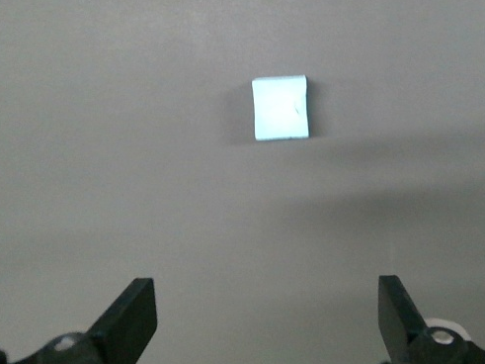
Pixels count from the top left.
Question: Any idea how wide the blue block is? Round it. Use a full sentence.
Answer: The blue block is approximately 0.06 meters in width.

